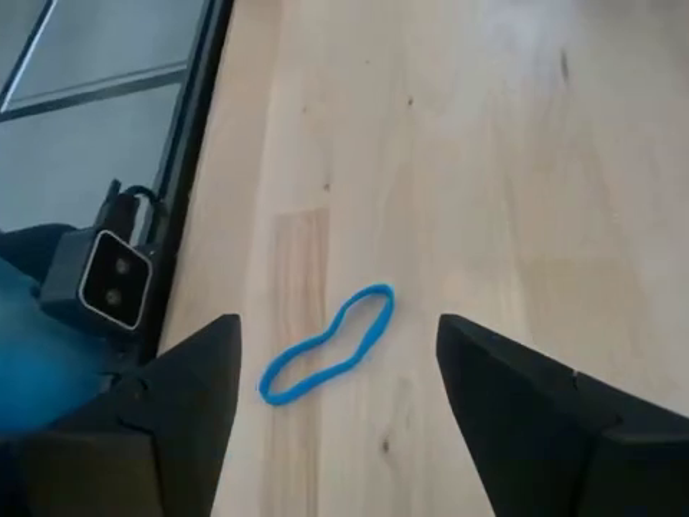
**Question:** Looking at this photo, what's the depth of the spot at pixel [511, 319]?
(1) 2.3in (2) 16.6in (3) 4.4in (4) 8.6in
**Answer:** (4) 8.6in

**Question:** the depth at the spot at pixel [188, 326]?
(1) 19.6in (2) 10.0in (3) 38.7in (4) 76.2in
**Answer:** (2) 10.0in

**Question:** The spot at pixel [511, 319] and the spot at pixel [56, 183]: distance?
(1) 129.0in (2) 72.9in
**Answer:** (2) 72.9in

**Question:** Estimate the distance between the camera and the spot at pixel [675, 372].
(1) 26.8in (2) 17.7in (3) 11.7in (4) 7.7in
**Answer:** (4) 7.7in

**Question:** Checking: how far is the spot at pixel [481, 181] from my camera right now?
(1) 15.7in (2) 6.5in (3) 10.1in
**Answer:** (3) 10.1in

